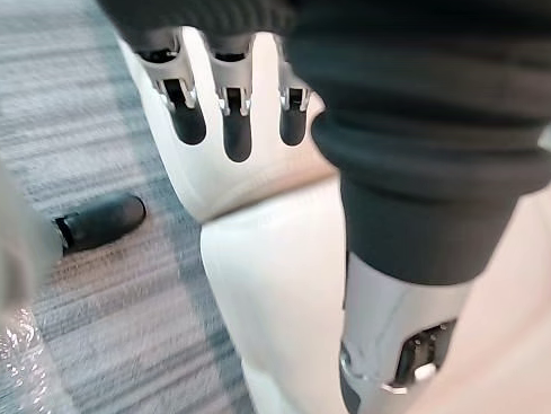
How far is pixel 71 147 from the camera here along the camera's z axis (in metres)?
0.575

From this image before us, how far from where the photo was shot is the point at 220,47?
12.7 centimetres

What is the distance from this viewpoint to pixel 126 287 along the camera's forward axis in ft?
1.844

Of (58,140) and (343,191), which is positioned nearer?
(343,191)

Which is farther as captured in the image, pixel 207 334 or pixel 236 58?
pixel 207 334

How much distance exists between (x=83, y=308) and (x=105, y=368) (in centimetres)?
9.6

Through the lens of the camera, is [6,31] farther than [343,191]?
Yes

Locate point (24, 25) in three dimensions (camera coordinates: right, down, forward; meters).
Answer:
(-0.409, -0.296, 0.595)

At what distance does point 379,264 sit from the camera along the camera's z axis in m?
0.063

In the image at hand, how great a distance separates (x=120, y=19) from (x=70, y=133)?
1.925 ft

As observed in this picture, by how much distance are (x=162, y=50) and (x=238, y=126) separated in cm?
6.5

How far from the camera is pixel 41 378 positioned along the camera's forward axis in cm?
50.7

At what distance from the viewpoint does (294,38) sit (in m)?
0.057

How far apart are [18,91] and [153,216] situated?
27.9cm

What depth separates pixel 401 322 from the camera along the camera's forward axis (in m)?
0.068

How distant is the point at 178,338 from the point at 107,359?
104 millimetres

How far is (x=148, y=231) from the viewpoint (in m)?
0.587

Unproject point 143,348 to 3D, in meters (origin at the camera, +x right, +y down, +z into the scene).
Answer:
(-0.209, 0.224, 0.555)

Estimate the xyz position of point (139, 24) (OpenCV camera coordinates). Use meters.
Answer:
(-0.029, -0.039, 0.076)

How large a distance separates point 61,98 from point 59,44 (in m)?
0.097

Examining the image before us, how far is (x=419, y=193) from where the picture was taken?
0.176ft

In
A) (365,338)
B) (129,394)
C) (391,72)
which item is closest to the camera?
(391,72)

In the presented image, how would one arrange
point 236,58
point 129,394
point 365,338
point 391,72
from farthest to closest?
1. point 129,394
2. point 236,58
3. point 365,338
4. point 391,72
